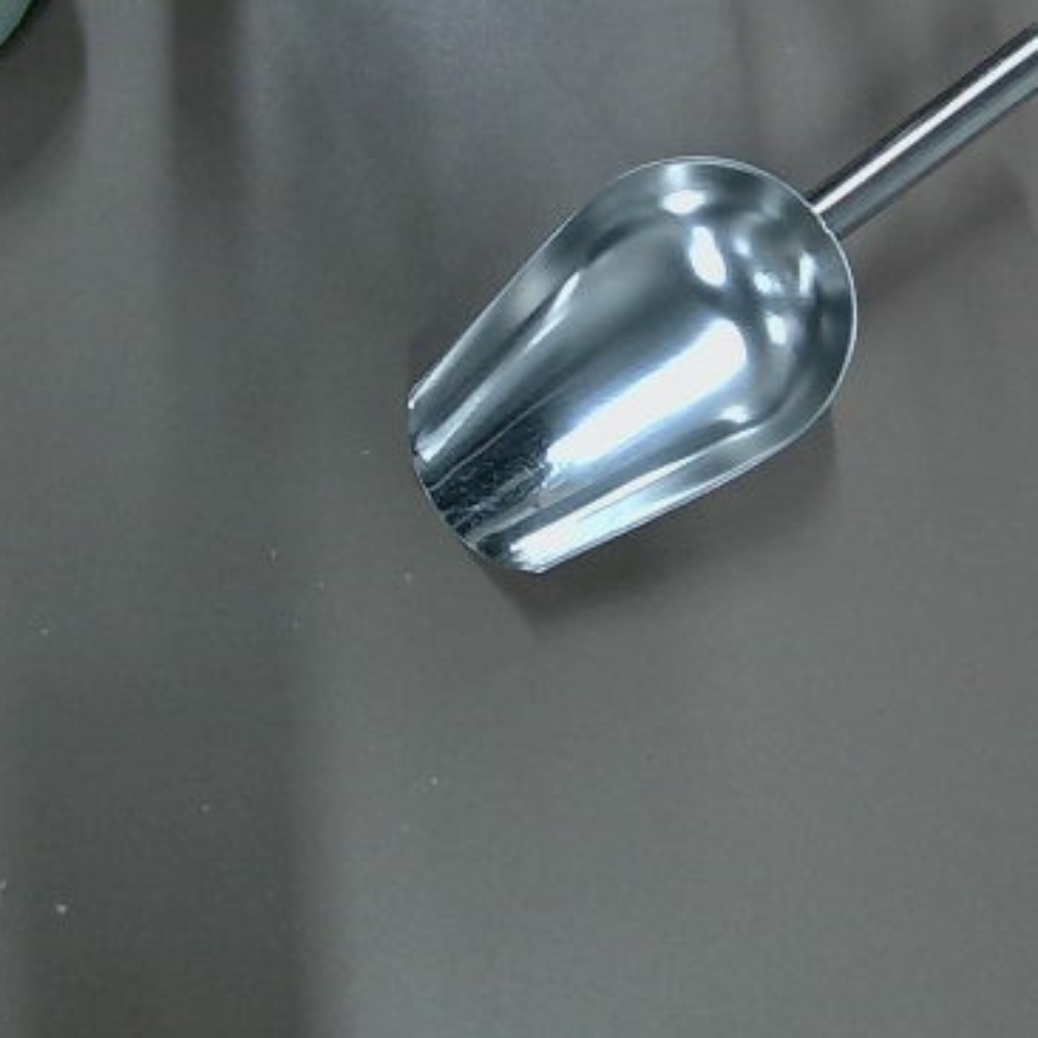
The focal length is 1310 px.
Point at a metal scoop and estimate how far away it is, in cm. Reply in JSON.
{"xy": [665, 344], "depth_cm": 41.9}
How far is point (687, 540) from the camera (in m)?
0.426
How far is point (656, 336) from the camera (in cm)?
41.8
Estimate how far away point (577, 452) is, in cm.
41.5
